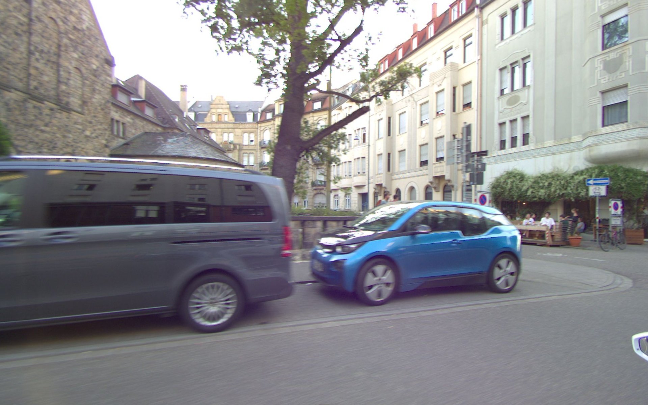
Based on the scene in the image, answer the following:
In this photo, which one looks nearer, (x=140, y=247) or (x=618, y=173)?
(x=140, y=247)

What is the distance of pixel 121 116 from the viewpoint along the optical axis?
89.9 feet

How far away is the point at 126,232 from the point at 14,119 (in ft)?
60.9

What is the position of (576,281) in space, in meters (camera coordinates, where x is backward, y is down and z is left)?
(-6.65, 1.47, -5.00)

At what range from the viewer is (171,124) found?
3340 centimetres

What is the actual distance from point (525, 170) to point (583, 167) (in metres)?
3.76

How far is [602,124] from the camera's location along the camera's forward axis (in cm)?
1621

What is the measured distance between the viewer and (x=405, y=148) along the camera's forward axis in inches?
1275

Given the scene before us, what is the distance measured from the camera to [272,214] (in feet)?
13.4

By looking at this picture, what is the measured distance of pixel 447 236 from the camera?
18.1ft

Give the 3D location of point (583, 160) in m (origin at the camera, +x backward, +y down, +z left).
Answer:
(-17.64, -2.29, -13.65)

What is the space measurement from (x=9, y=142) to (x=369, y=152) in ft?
103

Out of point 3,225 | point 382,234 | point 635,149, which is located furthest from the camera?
point 635,149

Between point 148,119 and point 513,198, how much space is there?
1225 inches

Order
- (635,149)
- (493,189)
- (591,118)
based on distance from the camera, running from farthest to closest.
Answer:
1. (493,189)
2. (591,118)
3. (635,149)

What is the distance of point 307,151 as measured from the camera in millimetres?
14239

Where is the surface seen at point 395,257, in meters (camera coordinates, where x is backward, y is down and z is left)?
(-5.12, 0.78, -1.05)

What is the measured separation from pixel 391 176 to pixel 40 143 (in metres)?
27.8

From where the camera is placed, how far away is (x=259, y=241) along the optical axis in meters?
4.05

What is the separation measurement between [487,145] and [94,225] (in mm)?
24762

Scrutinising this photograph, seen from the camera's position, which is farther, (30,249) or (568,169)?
(568,169)

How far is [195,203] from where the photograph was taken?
3.85m

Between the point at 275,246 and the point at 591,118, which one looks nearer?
the point at 275,246
